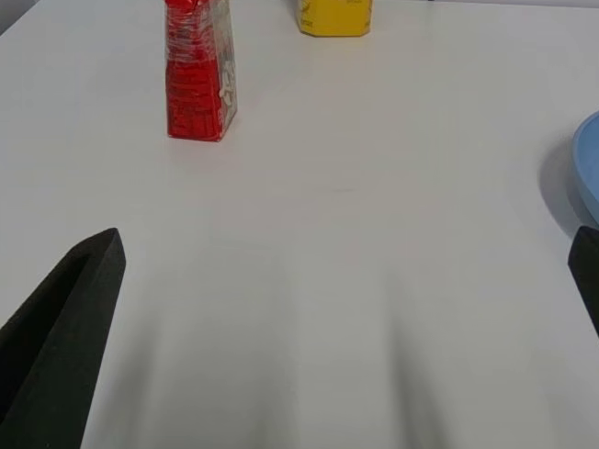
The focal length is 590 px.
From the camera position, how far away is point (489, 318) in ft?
0.83

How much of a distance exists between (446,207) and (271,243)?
0.10 meters

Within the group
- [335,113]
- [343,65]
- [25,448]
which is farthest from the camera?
[343,65]

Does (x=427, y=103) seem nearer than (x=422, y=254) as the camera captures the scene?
No

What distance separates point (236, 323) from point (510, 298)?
123 millimetres

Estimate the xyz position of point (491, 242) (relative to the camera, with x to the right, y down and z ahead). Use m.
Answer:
(0.096, 0.009, 0.296)

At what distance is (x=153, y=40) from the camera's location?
50.3 centimetres

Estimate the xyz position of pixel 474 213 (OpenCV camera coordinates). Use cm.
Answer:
(9.3, -0.6, 31.6)

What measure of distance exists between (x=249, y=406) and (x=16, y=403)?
5.76 inches

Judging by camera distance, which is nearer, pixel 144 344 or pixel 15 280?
pixel 144 344

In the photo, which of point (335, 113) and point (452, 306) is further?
point (335, 113)

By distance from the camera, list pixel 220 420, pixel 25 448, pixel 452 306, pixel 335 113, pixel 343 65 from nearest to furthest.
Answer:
pixel 25 448
pixel 220 420
pixel 452 306
pixel 335 113
pixel 343 65

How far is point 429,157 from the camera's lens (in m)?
0.36

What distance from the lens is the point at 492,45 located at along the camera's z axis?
0.51m

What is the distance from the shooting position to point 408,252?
28.9cm

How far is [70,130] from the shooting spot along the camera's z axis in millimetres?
380

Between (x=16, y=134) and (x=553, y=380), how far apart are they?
0.34 metres

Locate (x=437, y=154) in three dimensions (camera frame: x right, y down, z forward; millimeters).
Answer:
(85, -42, 365)

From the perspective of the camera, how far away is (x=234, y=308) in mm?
256

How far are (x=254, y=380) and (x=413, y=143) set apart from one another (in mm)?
207

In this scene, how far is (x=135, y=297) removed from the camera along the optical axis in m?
0.26

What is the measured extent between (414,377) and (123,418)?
111mm

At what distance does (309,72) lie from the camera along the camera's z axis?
0.46m
